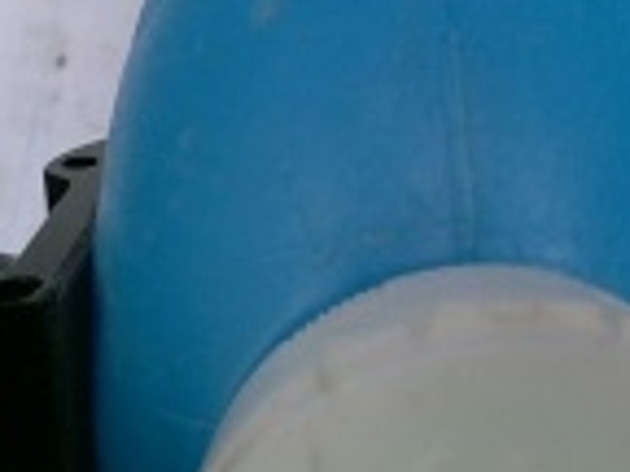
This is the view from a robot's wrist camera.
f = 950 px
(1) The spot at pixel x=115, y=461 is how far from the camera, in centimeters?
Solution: Approx. 8.6 cm
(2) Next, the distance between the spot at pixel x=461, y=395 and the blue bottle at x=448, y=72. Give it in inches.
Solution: Approx. 1.2 in
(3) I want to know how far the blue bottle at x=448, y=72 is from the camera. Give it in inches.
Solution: Approx. 3.1 in
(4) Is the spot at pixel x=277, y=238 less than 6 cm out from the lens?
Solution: No
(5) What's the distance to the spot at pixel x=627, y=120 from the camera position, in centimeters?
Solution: Approx. 8.0 cm
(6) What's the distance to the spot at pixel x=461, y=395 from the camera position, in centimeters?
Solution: Approx. 6.1 cm
